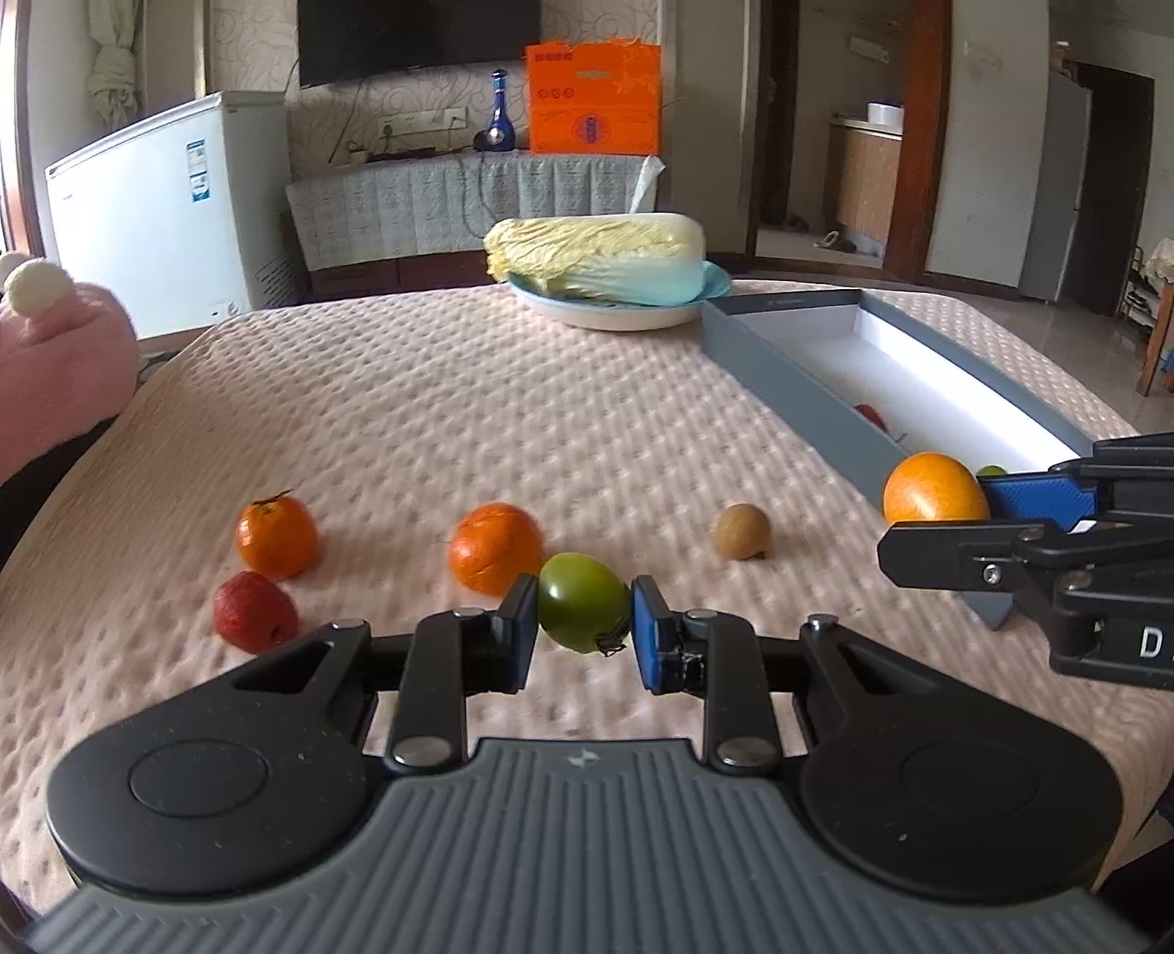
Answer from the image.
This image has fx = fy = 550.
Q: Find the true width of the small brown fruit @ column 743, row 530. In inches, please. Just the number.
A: 1.1
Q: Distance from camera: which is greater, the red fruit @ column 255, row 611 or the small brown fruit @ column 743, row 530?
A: small brown fruit
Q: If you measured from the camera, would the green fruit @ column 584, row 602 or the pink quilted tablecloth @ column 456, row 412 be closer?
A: green fruit
